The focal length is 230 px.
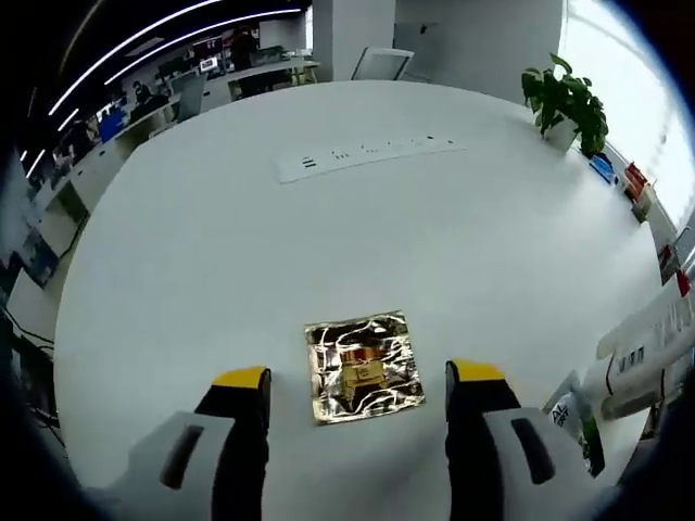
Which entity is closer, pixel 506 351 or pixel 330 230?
pixel 506 351

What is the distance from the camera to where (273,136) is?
0.314 m

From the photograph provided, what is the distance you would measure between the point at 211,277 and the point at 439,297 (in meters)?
0.177

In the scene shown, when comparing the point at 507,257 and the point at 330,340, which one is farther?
the point at 507,257

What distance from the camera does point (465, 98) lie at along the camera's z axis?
2.013ft

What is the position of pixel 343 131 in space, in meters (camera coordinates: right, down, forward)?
(-0.013, -0.198, 0.316)

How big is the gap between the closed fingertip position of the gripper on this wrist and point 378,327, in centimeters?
2.7

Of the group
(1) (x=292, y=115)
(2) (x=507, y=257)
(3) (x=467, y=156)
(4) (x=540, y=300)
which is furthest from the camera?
(1) (x=292, y=115)

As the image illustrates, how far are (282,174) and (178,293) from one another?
17.0cm

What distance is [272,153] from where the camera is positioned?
0.905 ft

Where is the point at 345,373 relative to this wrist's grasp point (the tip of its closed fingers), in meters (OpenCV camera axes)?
(-0.001, 0.017, -0.001)

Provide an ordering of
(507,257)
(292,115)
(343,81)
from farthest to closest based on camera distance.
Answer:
(343,81), (292,115), (507,257)

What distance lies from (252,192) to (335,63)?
2452mm

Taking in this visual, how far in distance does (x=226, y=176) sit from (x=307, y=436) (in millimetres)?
288

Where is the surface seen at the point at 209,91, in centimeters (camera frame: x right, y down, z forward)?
(-112.7, -132.7, 116.6)

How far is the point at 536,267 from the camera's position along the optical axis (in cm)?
17.0

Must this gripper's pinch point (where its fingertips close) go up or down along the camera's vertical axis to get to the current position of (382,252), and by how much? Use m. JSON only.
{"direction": "up", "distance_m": 0.056}

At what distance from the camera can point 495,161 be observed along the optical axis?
0.291 m

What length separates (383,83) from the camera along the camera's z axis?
62.7 cm

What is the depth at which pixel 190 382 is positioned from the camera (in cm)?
11.1

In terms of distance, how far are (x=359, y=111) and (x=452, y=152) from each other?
213 mm

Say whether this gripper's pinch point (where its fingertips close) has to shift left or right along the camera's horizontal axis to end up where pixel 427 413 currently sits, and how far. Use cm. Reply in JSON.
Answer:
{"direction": "right", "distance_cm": 4.7}

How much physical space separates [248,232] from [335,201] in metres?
0.086

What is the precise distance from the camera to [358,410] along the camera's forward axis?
11.0 cm

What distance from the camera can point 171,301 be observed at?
14.6 centimetres

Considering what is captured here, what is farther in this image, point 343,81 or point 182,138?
point 343,81

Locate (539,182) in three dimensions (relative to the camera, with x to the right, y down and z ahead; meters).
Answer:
(0.311, -0.128, 0.270)
